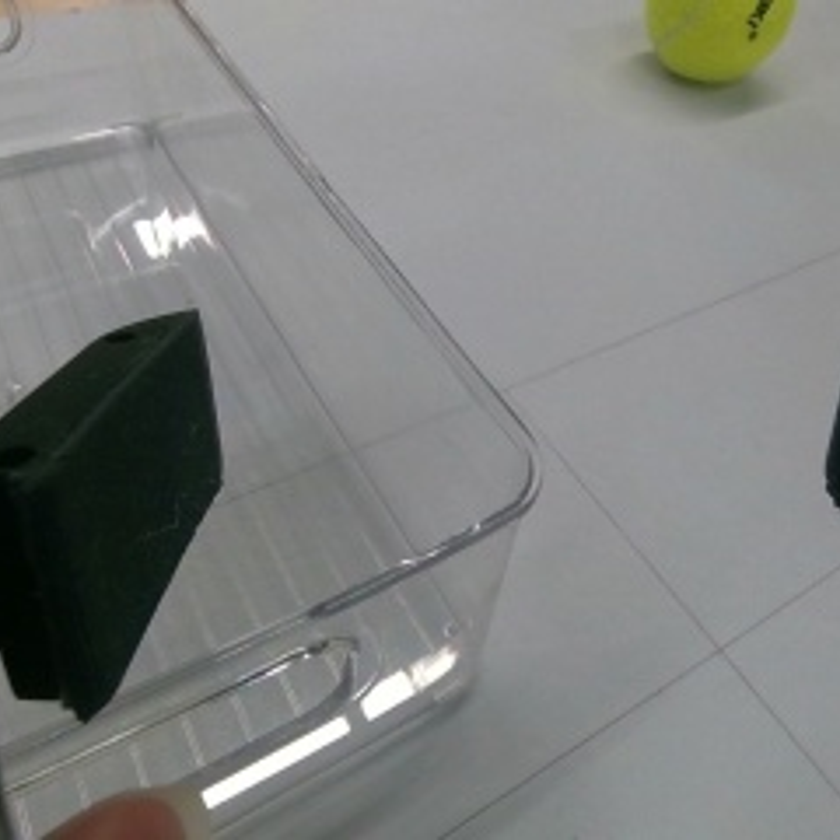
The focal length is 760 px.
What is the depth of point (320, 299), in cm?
23.6
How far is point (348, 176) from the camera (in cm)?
28.1
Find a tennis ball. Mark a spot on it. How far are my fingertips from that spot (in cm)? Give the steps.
Where the fingertips would meet: pixel (509, 387), depth ≈ 10.8 cm
Tennis ball: pixel (715, 43), depth ≈ 33.1 cm
Ahead = object depth - fingertip depth = 33.1 - 10.8 = 22.3 cm
Right of the fingertips ≈ 10.1 cm
Down from the fingertips ≈ -16.1 cm
Distance = sqrt(ahead^2 + right^2 + down^2) = sqrt(22.3^2 + 10.1^2 + (-16.1)^2) = 29.3 cm
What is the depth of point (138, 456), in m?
0.081
